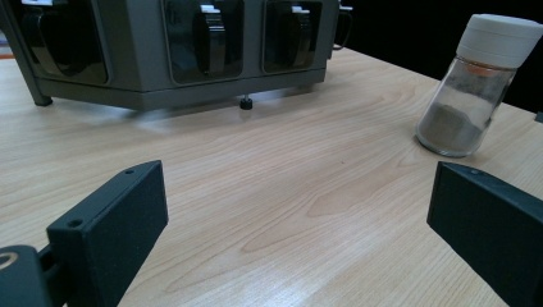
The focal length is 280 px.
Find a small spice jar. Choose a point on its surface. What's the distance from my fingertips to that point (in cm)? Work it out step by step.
Where the fingertips would meet: at (296, 169), depth: about 11.2 cm
Small spice jar: at (478, 82), depth: about 27.5 cm
Ahead = object depth - fingertip depth = 27.5 - 11.2 = 16.3 cm
Right of the fingertips: about 19.8 cm
Down from the fingertips: about -7.8 cm
Total distance = sqrt(ahead^2 + right^2 + down^2) = sqrt(16.3^2 + 19.8^2 + (-7.8)^2) = 26.8 cm
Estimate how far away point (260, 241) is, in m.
0.20
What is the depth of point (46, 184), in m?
0.22
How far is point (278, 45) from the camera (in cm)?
34.7
